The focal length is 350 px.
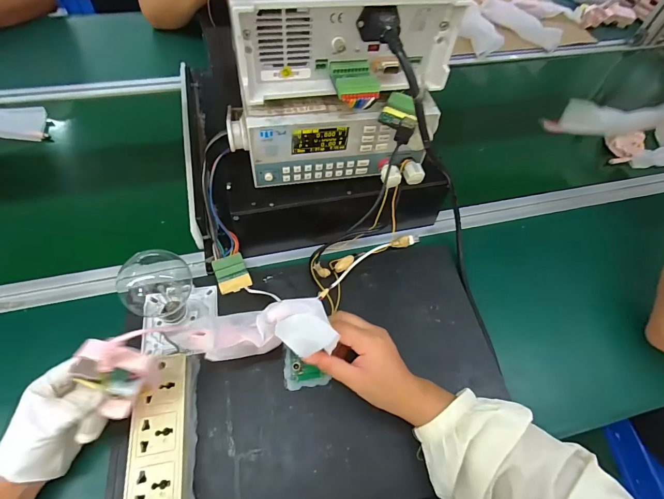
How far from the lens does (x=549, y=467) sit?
322 millimetres

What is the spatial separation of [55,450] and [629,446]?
95.0 cm

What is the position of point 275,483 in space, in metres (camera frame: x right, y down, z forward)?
(-0.058, 0.241, 0.363)

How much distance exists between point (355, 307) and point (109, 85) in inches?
25.08

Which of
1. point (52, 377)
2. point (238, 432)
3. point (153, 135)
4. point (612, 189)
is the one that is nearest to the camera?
point (52, 377)

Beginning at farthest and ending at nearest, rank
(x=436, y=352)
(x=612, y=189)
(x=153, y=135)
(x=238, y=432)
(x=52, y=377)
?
(x=153, y=135), (x=612, y=189), (x=436, y=352), (x=238, y=432), (x=52, y=377)

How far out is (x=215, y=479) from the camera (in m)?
0.359

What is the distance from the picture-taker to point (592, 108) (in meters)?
0.685

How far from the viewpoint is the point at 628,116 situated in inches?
25.40

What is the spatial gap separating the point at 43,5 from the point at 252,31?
34.73 inches

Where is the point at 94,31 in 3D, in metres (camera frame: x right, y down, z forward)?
(-0.607, -0.558, 0.905)

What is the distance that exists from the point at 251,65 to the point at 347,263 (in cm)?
26.6

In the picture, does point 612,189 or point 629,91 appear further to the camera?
point 629,91

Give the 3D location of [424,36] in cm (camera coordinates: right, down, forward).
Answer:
(9.6, -22.1, 36.6)

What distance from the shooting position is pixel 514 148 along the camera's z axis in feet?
3.202

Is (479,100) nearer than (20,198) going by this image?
No

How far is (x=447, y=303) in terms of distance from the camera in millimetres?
481

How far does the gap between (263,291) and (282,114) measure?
22.4 cm

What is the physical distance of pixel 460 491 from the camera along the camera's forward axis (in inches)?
13.91

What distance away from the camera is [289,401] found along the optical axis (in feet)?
1.325

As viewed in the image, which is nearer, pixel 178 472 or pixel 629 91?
pixel 178 472

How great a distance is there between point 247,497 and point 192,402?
0.111 m

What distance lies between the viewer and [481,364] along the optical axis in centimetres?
44.1
